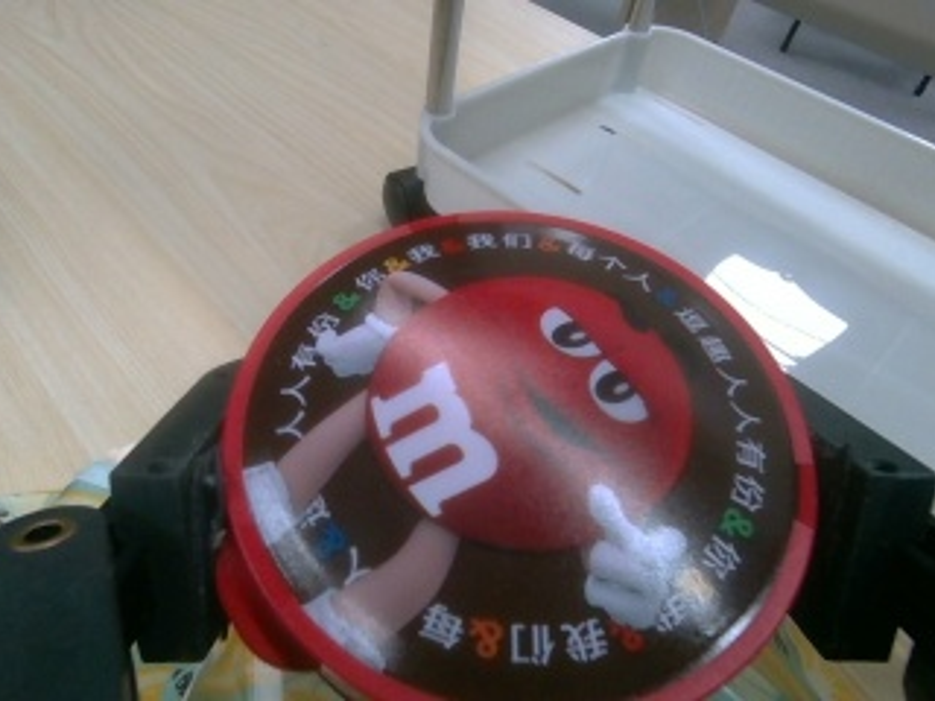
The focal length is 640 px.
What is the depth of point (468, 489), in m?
0.07
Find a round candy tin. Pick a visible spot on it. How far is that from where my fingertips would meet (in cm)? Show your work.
Where the fingertips would meet: pixel (481, 387), depth ≈ 11.2 cm
Round candy tin: pixel (515, 451), depth ≈ 7.3 cm
Forward = object depth - fingertip depth = 7.3 - 11.2 = -3.9 cm
Right of the fingertips ≈ 0.1 cm
Down from the fingertips ≈ 0.5 cm
Distance = √(forward² + right² + down²) = √((-3.9)² + 0.1² + 0.5²) = 3.9 cm
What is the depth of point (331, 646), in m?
0.06
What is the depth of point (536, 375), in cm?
7.8
